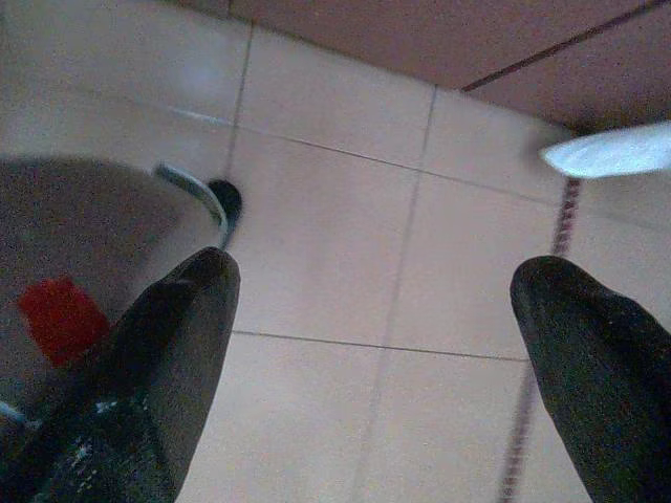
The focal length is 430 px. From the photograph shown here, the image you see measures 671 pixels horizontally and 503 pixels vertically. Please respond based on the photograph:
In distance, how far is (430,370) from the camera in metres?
0.719

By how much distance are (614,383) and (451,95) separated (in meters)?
0.676

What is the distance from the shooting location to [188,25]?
0.553 m

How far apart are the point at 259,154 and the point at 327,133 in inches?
4.16

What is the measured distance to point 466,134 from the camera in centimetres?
69.1

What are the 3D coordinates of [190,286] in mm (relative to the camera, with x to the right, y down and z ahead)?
(-27, 8, 76)

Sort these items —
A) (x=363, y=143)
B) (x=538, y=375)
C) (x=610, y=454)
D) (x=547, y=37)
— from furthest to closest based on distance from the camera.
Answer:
1. (x=363, y=143)
2. (x=547, y=37)
3. (x=538, y=375)
4. (x=610, y=454)

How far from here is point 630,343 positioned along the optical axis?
0.064 meters

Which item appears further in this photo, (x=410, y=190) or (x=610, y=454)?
(x=410, y=190)

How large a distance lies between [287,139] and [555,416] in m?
0.577

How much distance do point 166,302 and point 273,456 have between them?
68.9 cm

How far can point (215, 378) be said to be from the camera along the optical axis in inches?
3.33

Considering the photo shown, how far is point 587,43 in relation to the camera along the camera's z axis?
0.460 m

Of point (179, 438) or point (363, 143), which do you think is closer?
point (179, 438)

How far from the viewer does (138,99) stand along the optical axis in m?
0.554

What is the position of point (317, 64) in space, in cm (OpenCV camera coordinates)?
(-2.9, -25.9, 60.6)

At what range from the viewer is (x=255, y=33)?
1.895 feet

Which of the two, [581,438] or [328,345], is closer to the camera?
[581,438]

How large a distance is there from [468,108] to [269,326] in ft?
1.543

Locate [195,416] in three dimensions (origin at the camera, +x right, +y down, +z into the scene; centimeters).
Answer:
(-2.5, 3.0, 7.4)

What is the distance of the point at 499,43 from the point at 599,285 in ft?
1.648

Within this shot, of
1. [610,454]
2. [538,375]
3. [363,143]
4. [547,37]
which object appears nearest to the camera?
[610,454]

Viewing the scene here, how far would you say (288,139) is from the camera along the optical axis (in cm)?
61.6
